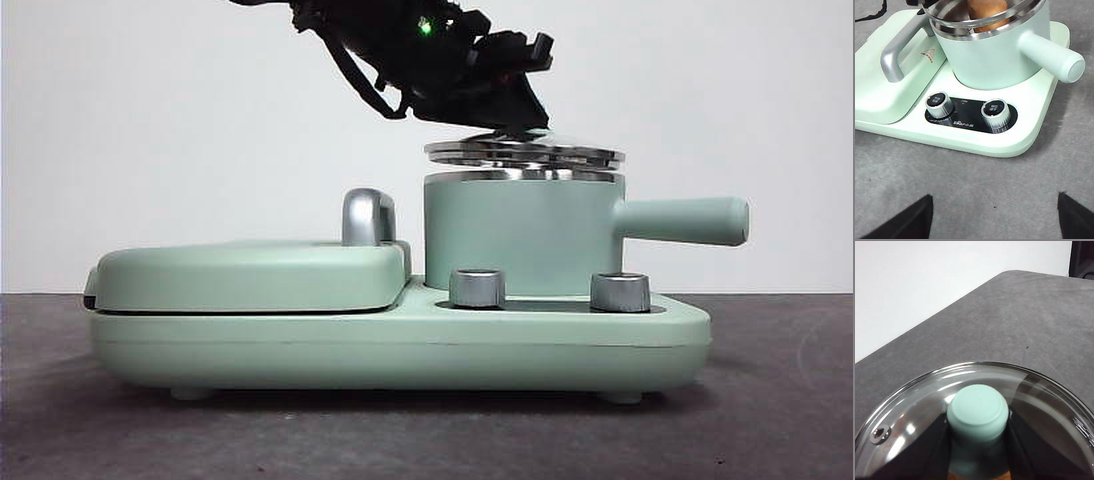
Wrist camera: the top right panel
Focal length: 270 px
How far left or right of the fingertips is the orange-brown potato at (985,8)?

Left: 1.1 cm.

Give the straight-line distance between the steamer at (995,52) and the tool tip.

Approximately 24.1 cm.

